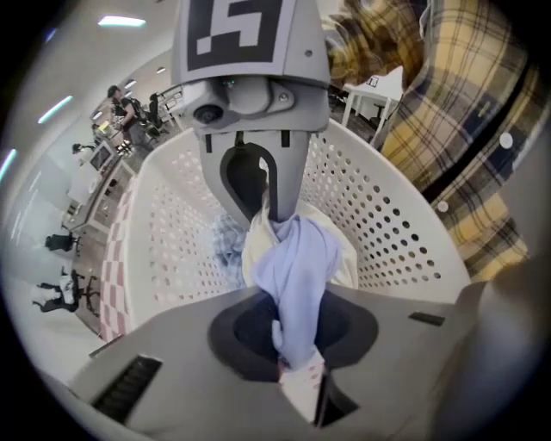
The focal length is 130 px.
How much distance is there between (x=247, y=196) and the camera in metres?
0.138

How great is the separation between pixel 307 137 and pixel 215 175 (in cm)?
8.5

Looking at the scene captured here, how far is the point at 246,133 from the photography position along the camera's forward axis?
0.088m

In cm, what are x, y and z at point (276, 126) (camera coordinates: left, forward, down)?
(0.6, 7.8, -6.2)

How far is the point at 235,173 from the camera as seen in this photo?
0.402 feet

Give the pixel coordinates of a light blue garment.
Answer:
[297,267]

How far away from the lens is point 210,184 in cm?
11.4

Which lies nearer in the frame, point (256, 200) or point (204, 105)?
point (204, 105)

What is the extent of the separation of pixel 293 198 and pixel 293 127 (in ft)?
0.189

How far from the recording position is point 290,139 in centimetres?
8.2

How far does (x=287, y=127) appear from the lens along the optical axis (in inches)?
3.02

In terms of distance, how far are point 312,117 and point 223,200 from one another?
0.107 m

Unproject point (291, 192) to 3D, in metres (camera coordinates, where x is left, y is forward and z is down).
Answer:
(-0.005, 0.110, -0.021)

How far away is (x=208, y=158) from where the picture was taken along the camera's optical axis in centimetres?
9.9

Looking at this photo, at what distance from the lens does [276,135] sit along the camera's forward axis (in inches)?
3.31
